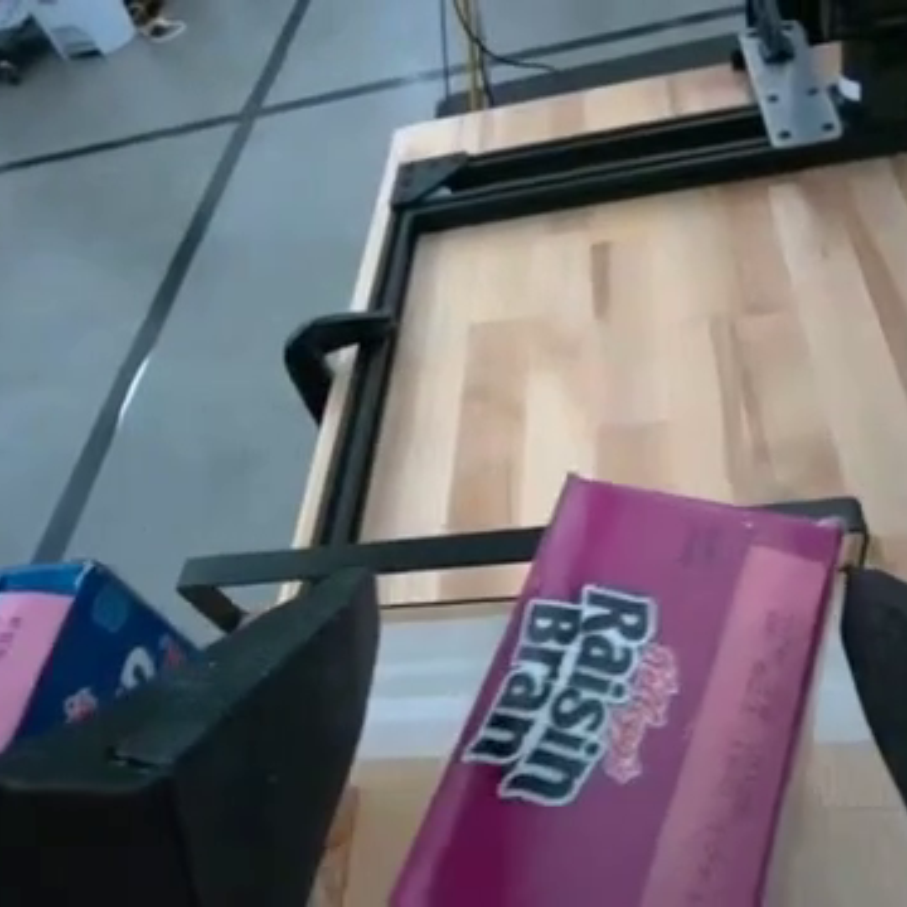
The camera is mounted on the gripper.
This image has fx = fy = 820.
Imagine arms parked at each side of the frame. Which arm, left or right, would need to stretch less to reach the pink Raisin Bran cereal box at [608, 802]?

right

If I push the pink Raisin Bran cereal box at [608, 802] from its right side, will it move toward the centre or away from the centre of the photo?

toward the centre

